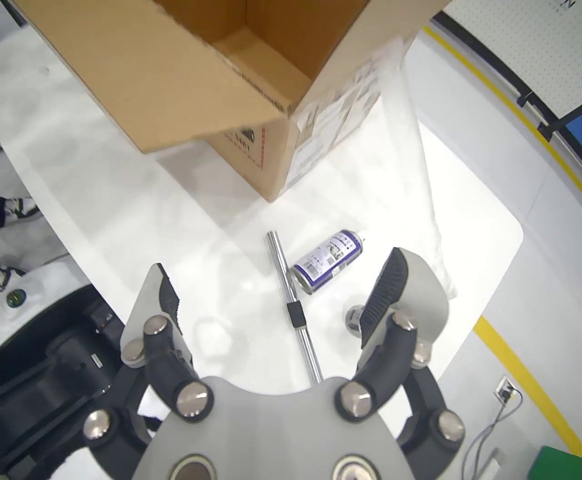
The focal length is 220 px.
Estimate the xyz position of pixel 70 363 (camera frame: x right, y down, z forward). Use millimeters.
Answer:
(-539, 308, 524)

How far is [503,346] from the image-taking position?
1013 mm

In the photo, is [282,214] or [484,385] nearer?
[282,214]

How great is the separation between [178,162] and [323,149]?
0.219m

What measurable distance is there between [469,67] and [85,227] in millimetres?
2458

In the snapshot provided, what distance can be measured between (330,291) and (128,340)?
0.867 ft

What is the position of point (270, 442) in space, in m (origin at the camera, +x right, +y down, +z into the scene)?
(-0.003, 0.046, 0.049)

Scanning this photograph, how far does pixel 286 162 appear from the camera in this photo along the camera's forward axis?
0.243 metres

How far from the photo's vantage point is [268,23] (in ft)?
1.187

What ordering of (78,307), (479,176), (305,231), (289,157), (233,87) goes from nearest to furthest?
(233,87), (289,157), (305,231), (78,307), (479,176)

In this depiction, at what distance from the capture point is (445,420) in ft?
0.206

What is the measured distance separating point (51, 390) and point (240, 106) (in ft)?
2.483

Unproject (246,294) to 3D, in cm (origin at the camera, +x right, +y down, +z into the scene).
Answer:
(-5.3, 7.4, 29.8)

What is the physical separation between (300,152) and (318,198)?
10.3cm

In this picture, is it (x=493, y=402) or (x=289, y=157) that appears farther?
(x=493, y=402)

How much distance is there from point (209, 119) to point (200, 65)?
2.37 inches

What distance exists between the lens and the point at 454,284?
1.125ft

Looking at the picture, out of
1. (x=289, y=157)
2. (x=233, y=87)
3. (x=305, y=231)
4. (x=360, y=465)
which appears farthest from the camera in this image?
(x=305, y=231)

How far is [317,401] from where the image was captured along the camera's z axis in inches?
2.23

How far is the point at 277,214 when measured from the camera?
330 mm

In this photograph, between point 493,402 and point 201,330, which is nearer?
point 201,330

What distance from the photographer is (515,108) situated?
1.483 m

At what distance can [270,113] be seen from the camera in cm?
16.8
